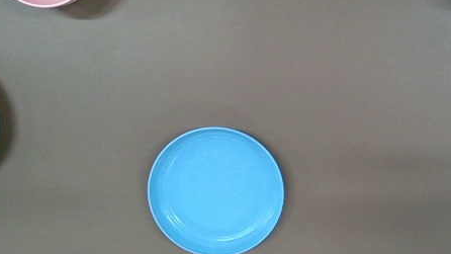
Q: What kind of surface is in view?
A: A plain, flat grey-brown surface
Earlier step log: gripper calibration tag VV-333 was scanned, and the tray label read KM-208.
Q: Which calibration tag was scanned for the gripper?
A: The gripper calibration tag scanned was VV-333.
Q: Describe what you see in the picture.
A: A round blue plate sits on a plain grey-brown surface, with part of a pink object at the top left edge and a dark shape at the left edge.
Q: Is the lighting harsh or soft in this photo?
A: The lighting is fairly soft, with only faint shadows on the surface.
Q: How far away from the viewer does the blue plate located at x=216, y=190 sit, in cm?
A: Roughly 59.2 cm.
